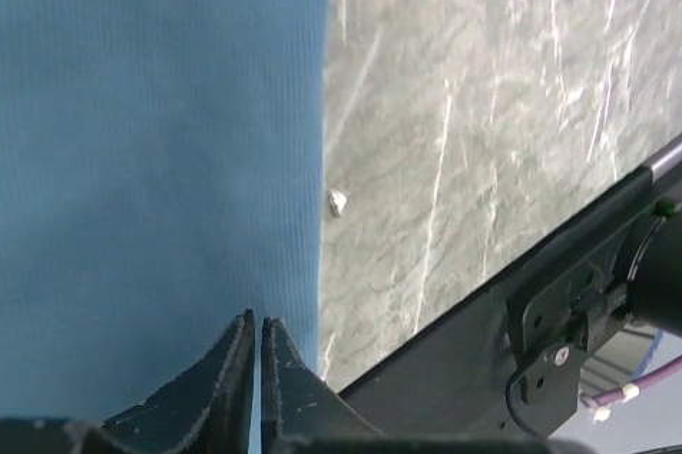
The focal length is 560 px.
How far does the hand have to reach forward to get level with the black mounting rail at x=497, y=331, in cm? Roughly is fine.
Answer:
6cm
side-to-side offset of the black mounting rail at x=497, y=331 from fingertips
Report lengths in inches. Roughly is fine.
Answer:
Right 4in
